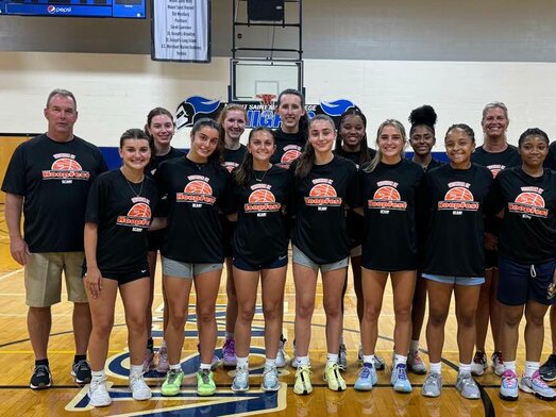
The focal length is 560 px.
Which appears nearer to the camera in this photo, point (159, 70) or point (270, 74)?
point (270, 74)

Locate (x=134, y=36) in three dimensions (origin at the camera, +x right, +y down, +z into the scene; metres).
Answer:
(-3.93, -4.74, 15.80)

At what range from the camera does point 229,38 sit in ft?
51.7

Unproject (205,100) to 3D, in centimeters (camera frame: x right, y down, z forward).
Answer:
(-191, -289, 1515)

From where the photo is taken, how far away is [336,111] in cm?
1496

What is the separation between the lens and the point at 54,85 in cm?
1550

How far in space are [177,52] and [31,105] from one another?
15.3ft

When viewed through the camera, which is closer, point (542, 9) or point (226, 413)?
point (226, 413)

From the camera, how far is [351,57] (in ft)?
51.2

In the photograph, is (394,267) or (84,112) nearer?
(394,267)

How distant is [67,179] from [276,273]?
1.41 metres

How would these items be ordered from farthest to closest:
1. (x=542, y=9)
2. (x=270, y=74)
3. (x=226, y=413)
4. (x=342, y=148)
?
(x=542, y=9) > (x=270, y=74) > (x=342, y=148) > (x=226, y=413)

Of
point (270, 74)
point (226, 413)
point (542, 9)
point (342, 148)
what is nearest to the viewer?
point (226, 413)

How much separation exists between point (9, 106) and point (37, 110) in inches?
28.8

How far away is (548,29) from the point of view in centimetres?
1537

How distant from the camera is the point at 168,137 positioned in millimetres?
3834

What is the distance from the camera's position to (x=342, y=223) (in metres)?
3.44

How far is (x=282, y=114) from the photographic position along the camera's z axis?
4.03 metres

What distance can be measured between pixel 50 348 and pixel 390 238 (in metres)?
2.85

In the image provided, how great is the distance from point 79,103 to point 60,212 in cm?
1301

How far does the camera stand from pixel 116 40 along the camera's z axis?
52.0ft

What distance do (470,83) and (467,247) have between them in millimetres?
13065

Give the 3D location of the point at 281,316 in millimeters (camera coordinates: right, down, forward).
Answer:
(24, 684, 3537)
